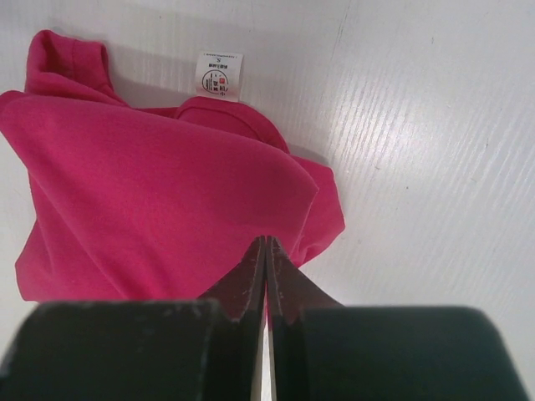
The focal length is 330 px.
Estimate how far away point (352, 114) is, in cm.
19.3
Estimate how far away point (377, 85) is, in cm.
18.5
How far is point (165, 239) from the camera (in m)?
0.177
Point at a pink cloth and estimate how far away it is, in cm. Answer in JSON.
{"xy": [153, 198], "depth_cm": 16.4}
